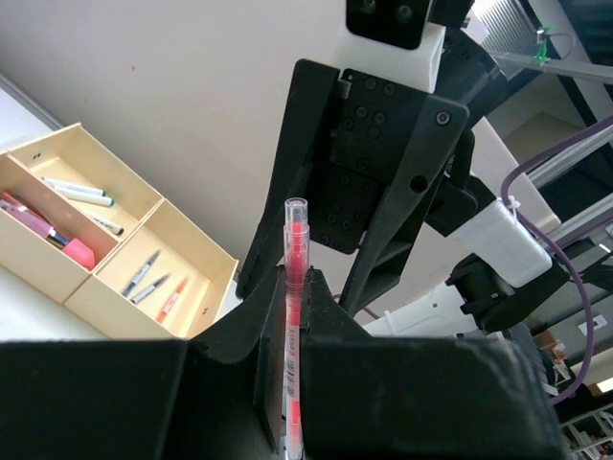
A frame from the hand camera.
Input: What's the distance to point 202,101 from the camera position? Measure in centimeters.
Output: Around 68.9 cm.
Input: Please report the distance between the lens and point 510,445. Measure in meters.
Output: Its depth is about 0.028 m.
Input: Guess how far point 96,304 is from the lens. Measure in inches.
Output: About 17.6 in from the camera.
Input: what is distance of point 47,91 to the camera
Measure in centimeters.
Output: About 68.1 cm.
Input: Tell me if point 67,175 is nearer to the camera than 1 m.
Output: Yes
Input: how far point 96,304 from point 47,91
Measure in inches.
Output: About 18.6 in, straight-line.
